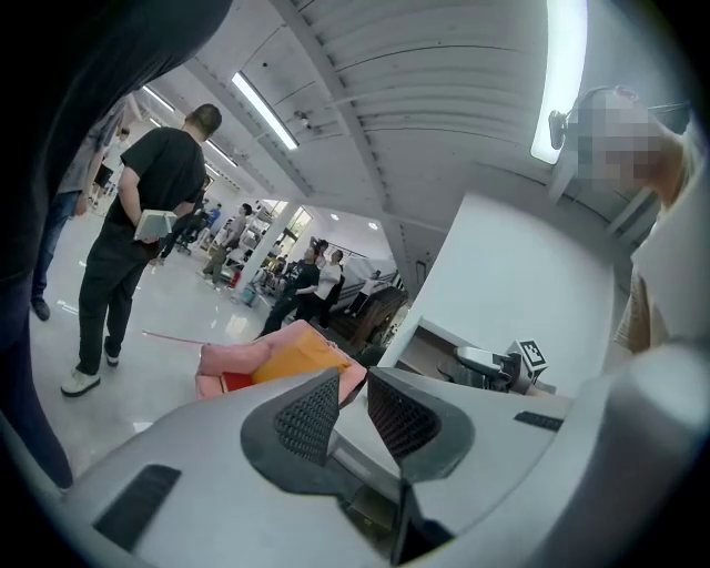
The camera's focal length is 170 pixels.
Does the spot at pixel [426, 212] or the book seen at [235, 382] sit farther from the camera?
the spot at pixel [426, 212]
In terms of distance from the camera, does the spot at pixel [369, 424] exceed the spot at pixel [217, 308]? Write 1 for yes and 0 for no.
0
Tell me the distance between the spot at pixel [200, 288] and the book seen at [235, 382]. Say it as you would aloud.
two hundred fifty-seven centimetres
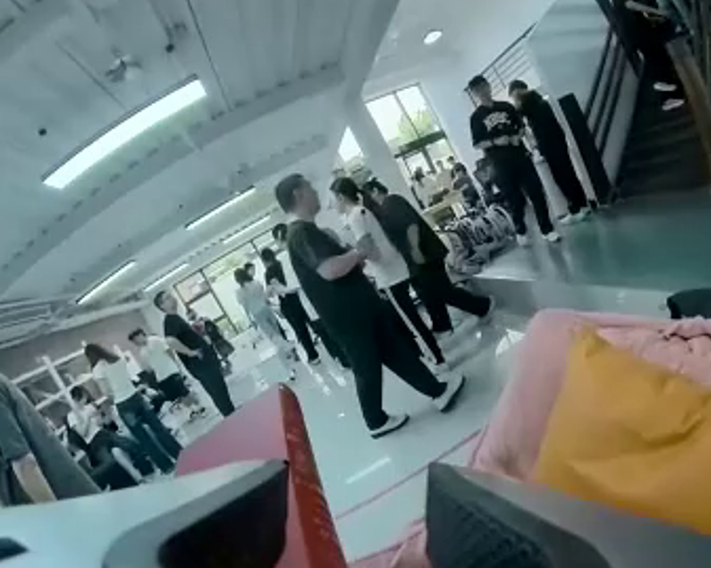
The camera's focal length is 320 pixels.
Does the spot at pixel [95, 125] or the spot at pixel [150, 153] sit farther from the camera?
the spot at pixel [150, 153]
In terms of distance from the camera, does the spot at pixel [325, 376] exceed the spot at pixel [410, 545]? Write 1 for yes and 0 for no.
1
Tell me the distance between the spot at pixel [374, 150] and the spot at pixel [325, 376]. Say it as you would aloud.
two hundred fifty-nine centimetres
